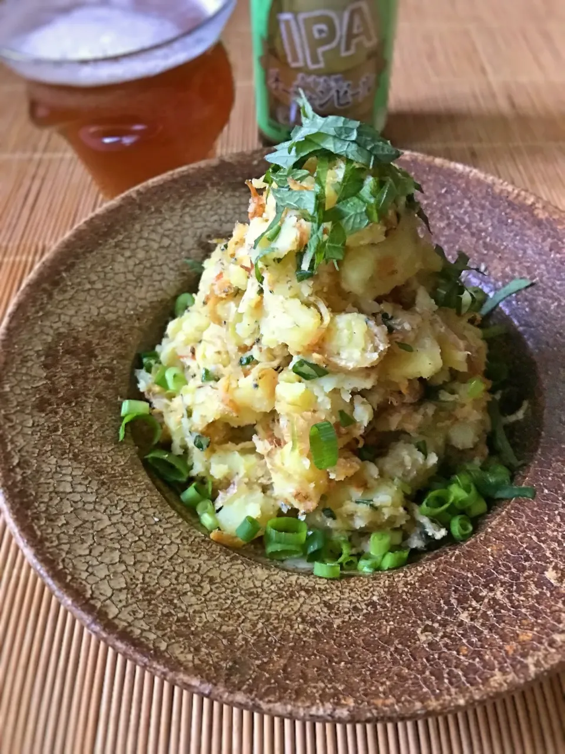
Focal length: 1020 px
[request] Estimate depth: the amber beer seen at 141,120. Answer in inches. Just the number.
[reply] 14.1
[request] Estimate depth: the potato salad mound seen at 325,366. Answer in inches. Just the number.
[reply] 10.0
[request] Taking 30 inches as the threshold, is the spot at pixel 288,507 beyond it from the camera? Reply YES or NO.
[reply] NO
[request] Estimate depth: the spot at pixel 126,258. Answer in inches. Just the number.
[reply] 12.2
